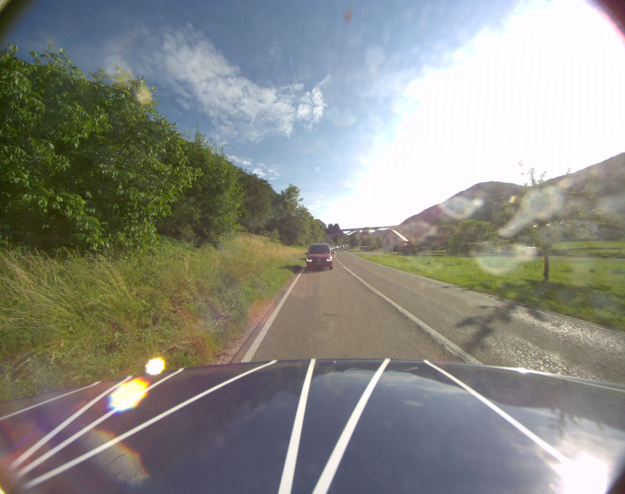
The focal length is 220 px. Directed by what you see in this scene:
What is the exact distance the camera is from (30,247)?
538cm

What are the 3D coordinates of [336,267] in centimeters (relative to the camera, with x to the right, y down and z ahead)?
(176, 138, 1713)

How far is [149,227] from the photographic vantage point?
23.8ft

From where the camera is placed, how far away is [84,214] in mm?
5988

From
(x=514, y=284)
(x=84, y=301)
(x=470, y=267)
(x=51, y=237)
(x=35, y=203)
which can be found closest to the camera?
(x=84, y=301)

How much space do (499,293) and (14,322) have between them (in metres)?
11.4

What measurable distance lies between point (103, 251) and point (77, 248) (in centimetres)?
59

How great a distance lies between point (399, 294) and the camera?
24.1ft

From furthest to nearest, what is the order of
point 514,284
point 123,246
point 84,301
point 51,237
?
point 514,284 > point 123,246 > point 51,237 > point 84,301

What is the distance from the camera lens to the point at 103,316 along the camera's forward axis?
12.7 ft

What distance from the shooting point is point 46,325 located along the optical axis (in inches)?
123

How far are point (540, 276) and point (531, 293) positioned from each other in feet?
22.5

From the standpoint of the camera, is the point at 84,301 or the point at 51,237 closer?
the point at 84,301

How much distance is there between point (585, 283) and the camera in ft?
34.6

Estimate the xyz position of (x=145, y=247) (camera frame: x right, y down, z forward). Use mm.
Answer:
(-6140, -61, 7985)

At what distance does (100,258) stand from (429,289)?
1086 cm

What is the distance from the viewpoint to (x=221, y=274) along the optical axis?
8.26m

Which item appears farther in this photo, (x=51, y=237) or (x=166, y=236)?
(x=166, y=236)

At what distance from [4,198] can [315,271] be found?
12134mm

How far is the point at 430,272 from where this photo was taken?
14.2 metres

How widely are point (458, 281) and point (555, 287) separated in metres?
3.26

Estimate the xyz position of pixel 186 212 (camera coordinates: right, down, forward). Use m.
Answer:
(-7.19, -2.08, 12.42)
